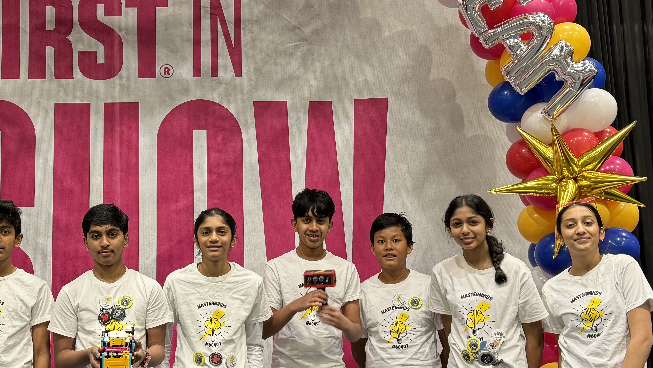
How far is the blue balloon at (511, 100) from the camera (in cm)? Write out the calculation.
Endpoints: (490, 92), (523, 113)
Real size: about 16.8 cm
Size in pixels = sqrt((523 - 490)^2 + (113 - 92)^2) = 39 px
Focal length: about 950 px
Distance from the camera = focal length * real size / size in pixels = 950 * 16.8 / 39 = 409.2 cm
